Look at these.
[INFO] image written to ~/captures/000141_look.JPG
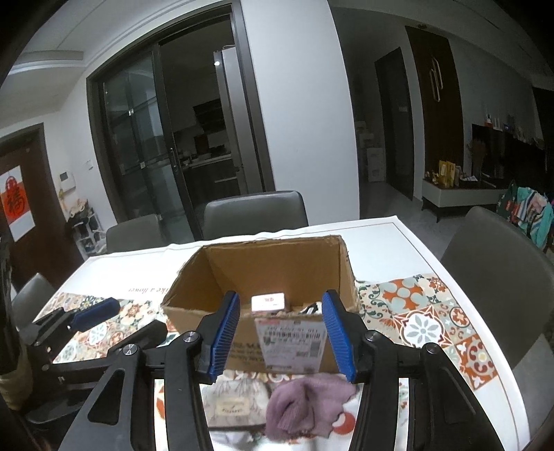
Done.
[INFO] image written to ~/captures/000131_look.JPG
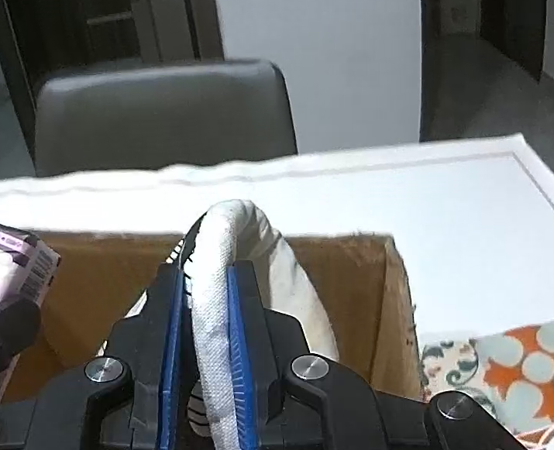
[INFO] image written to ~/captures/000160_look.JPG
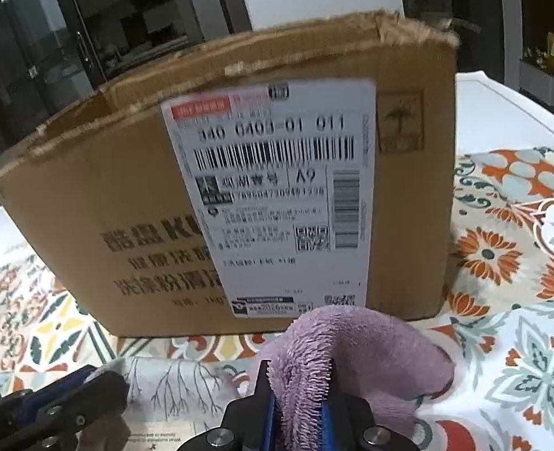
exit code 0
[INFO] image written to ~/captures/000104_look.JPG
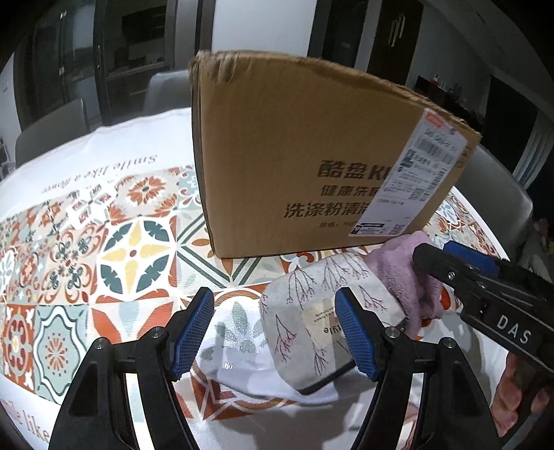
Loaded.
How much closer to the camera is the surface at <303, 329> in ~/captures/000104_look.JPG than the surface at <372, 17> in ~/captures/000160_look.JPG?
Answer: 3.2 in.
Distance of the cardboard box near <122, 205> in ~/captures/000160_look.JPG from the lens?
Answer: 5.7 in.
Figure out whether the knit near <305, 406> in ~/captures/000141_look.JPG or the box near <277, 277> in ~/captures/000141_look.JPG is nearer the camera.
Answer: The knit.
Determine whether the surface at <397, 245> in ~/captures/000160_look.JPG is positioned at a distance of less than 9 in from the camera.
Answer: Yes.
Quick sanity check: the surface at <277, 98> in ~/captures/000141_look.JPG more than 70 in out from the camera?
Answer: No.
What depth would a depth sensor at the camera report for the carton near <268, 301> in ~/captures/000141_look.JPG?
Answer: 12.4 in.
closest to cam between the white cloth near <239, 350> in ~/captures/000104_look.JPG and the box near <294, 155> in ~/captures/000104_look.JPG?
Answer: The box.
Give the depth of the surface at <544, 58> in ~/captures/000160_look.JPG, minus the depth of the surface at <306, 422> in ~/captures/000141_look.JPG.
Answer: 52.9 in.
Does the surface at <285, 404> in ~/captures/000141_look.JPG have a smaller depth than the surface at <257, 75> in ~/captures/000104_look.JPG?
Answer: No.
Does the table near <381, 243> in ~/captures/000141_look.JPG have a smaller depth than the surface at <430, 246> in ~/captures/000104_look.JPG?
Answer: No.
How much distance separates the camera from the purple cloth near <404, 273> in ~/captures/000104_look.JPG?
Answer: 5.2 in.
